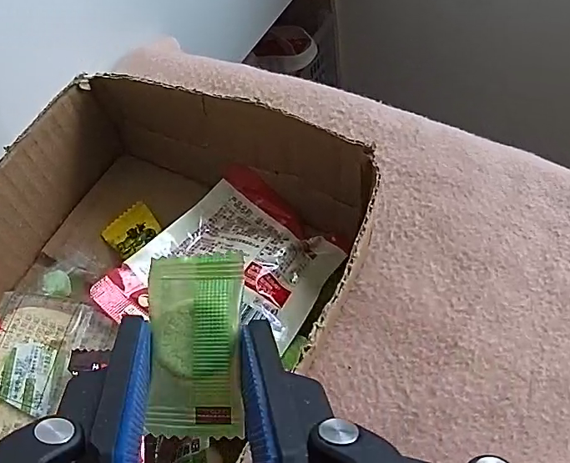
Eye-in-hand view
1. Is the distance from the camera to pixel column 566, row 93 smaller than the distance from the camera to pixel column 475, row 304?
no
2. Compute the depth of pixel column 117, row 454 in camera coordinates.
2.9 inches
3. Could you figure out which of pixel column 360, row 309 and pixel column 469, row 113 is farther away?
pixel column 469, row 113
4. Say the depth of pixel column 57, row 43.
11.9 inches
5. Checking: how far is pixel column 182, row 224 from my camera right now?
9.0 inches
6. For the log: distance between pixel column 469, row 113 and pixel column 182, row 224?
27.3 inches
